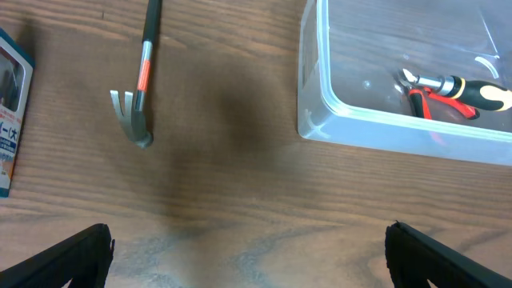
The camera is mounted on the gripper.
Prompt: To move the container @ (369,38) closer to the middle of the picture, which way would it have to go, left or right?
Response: left

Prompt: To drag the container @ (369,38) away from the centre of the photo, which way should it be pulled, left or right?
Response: right

